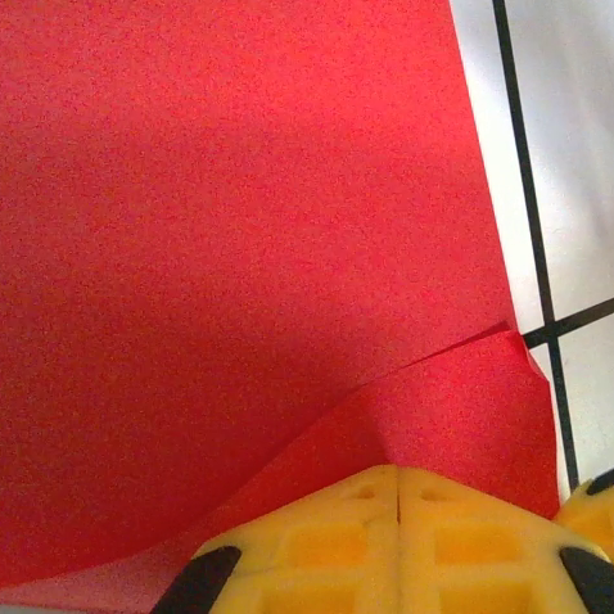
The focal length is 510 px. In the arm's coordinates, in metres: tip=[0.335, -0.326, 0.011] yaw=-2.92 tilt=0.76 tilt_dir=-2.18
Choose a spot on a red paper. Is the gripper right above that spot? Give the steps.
Red paper: pixel (465, 414)
Spot straight below the gripper: (385, 490)
Error right in the picture ≈ 0.019 m
Error up in the picture ≈ 0.013 m
Picture right, in the arm's axes = (cos(yaw), sin(yaw)) = (cos(-2.92), sin(-2.92)) = (-0.976, -0.220)
Picture up, in the arm's axes = (-sin(yaw), cos(yaw)) = (0.220, -0.976)
Move = error right × picture right + error up × picture up = 0.019 × (-0.976, -0.220) + 0.013 × (0.220, -0.976) = (-0.016, -0.017) m
Target = tip + move = (0.335, -0.326) + (-0.016, -0.017) = (0.319, -0.343) m
Distance to move = √((-0.016)² + (-0.017)²) = 0.023 m
Lined up (within 0.02 m)? 0.023 ≥ 0.02, so no
